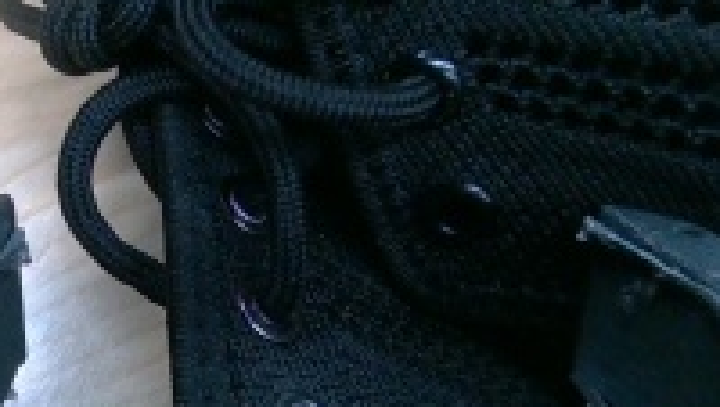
From the viewpoint of this photo, the spot at [264, 153] is 92 mm away.
The camera is separated from the spot at [495, 81] by 96 mm.
As the crow flies, the spot at [318, 70] to the spot at [667, 257] is 43 mm.
